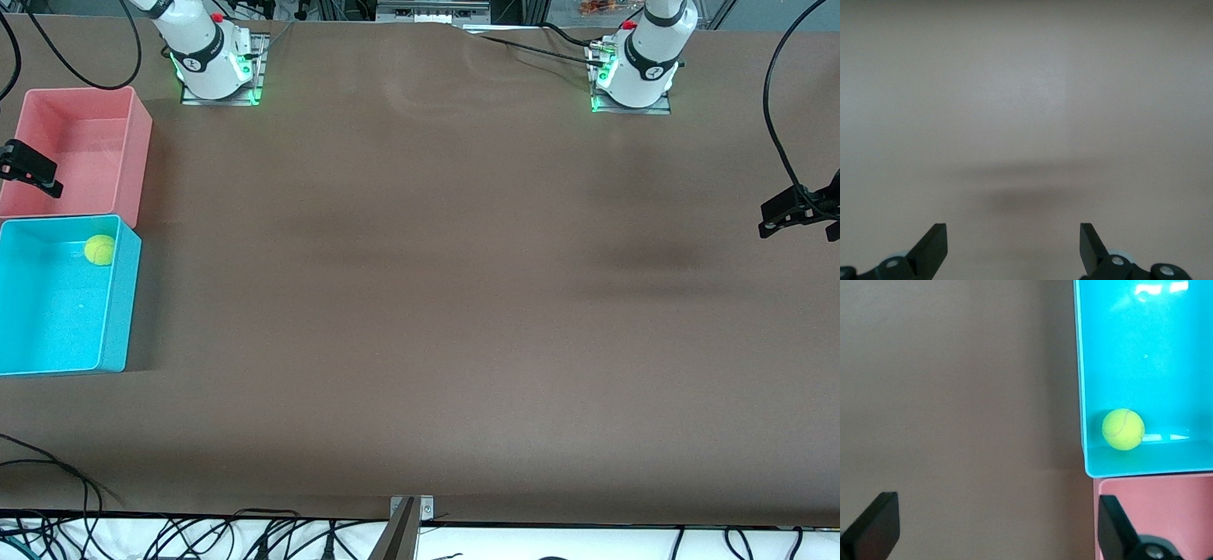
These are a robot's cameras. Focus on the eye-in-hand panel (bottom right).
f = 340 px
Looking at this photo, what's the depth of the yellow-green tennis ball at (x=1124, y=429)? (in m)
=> 0.525 m
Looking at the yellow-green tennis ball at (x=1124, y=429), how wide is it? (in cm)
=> 6.6 cm
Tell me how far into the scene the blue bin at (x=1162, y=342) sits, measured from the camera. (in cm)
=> 56.0 cm
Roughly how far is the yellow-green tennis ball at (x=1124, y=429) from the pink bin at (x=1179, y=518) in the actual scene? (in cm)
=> 21.8 cm
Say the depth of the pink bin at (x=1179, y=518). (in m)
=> 0.595 m
